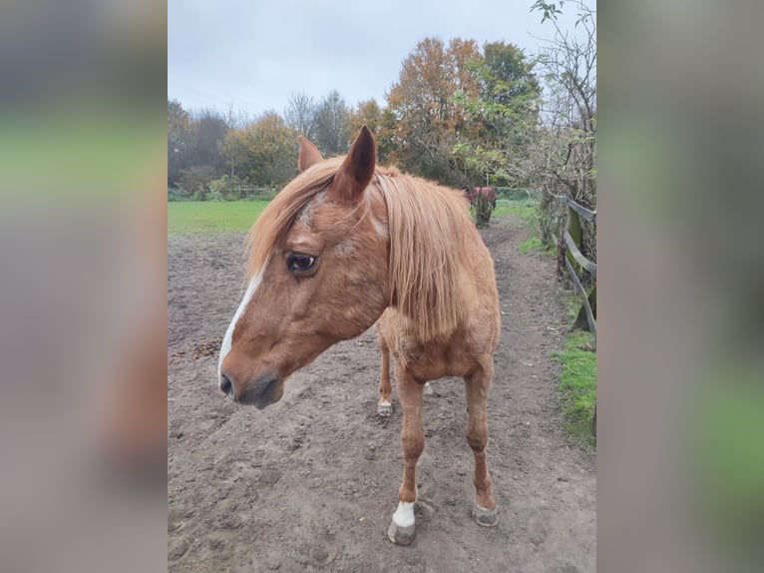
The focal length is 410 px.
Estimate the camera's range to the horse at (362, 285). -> 1.38 meters
